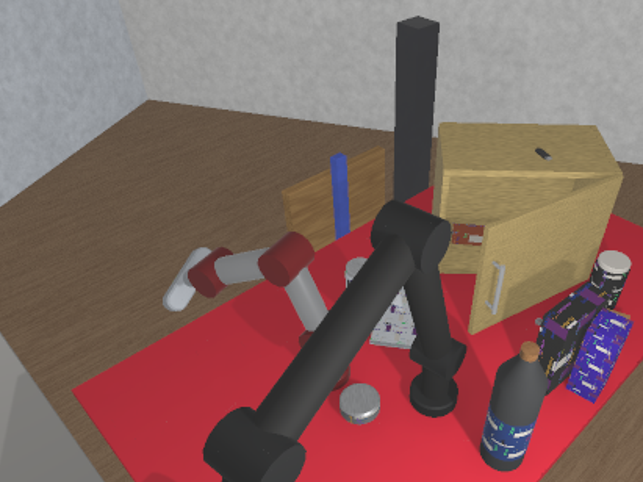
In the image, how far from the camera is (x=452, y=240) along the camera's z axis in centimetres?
151.2

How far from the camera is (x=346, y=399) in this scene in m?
1.112

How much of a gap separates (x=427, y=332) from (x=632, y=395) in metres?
1.727

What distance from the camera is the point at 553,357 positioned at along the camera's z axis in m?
1.046

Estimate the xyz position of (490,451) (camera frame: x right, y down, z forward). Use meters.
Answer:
(0.317, 0.396, 0.972)

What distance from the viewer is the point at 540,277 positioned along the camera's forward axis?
1.266 m

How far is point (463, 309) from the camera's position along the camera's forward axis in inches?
52.63

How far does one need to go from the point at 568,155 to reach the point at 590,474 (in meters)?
1.301

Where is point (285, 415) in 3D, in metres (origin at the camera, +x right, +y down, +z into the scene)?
(-0.040, 0.198, 0.615)

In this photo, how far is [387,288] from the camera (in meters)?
0.696

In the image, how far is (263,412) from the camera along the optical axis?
62.2 cm

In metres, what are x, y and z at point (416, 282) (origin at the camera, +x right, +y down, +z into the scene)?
(0.142, 0.062, 0.798)

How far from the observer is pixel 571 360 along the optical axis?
1.098 metres

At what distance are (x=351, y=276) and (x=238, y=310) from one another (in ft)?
1.015

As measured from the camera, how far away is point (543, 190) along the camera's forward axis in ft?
4.989
